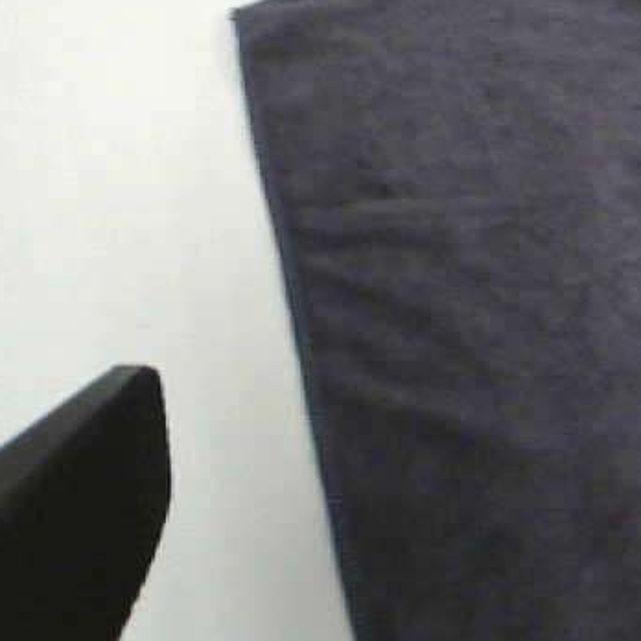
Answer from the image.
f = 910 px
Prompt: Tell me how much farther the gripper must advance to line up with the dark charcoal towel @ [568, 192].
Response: 24.1 centimeters

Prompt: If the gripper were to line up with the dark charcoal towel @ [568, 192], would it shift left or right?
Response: Right

